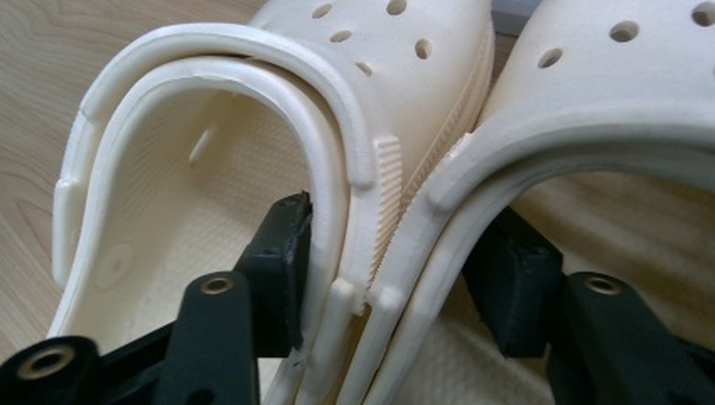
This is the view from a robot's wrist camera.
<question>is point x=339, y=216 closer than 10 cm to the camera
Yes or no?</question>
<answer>yes</answer>
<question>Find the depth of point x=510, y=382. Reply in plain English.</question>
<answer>From where the picture was taken, point x=510, y=382 is about 12.6 cm away.</answer>
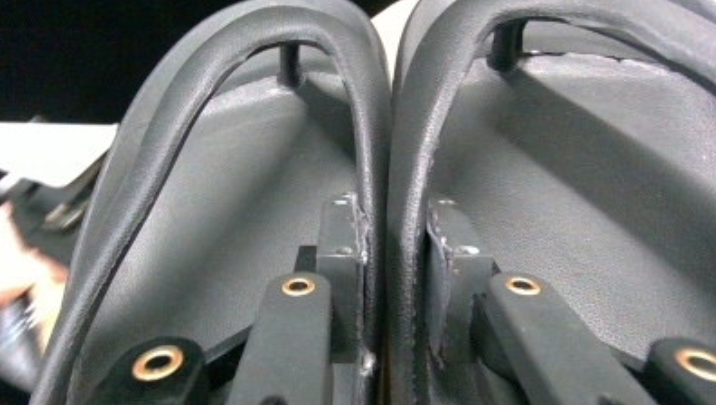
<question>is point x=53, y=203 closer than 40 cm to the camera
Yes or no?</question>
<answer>yes</answer>
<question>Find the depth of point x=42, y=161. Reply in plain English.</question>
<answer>From where the picture was taken, point x=42, y=161 is about 26.5 cm away.</answer>
